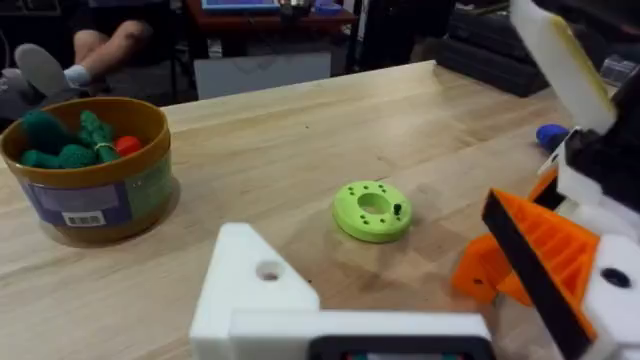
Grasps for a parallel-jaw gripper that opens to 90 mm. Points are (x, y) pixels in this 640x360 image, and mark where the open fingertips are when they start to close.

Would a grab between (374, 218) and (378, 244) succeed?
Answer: Yes

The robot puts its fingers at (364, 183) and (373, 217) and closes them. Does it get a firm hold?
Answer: Yes

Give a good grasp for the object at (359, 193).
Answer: [[373, 211], [417, 220]]

